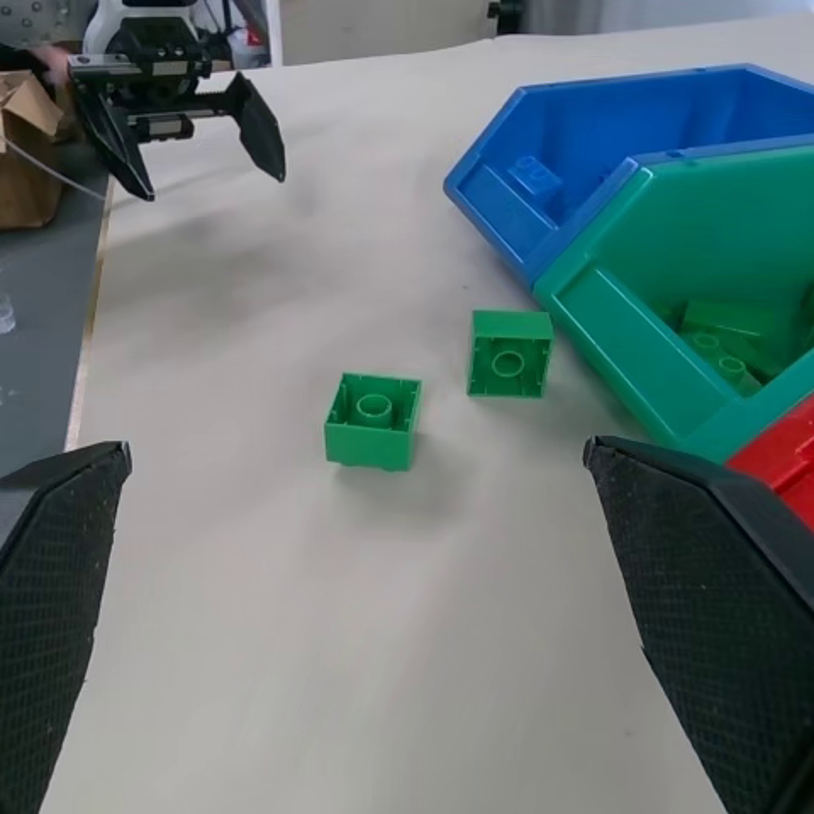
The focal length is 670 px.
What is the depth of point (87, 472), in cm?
8.5
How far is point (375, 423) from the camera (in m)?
0.263
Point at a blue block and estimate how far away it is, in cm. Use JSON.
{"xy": [560, 151], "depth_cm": 38.4}
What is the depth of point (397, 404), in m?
0.274
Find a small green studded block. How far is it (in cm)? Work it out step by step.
Pixel: (511, 340)
Edge pixels: (509, 395), (511, 312)
Size in the image = sqrt((511 - 509)**2 + (395 - 312)**2) = 83 px
True size ~ 3.6 cm
Distance from the camera = focal length * true size / size in the image = 670 * 3.6 / 83 = 29.1 cm
